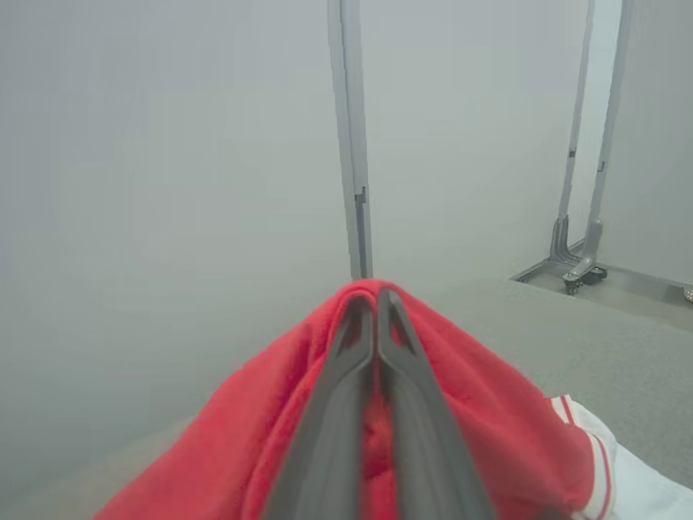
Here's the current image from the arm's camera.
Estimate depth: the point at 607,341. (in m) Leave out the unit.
0.406
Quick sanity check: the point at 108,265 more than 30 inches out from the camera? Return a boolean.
false
